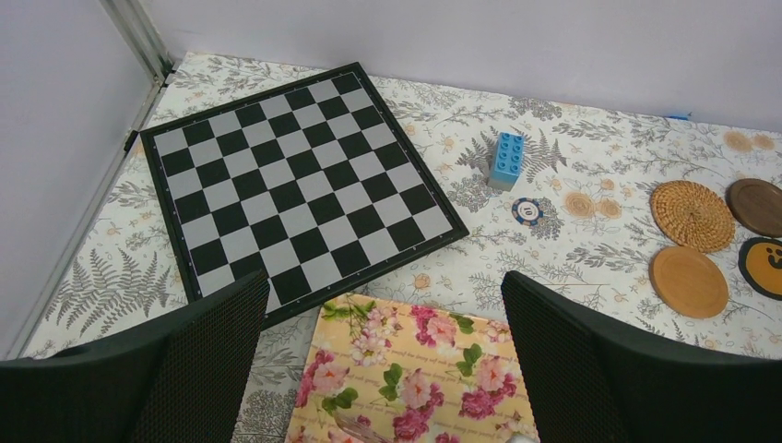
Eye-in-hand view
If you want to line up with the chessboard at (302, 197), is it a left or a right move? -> left
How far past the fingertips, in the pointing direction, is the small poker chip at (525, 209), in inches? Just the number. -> 10.4
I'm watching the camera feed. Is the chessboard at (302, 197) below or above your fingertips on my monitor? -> above
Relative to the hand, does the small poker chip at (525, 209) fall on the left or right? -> right
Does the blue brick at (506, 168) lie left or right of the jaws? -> right
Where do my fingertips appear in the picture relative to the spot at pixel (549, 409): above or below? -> above
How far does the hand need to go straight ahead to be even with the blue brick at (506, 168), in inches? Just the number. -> 11.5
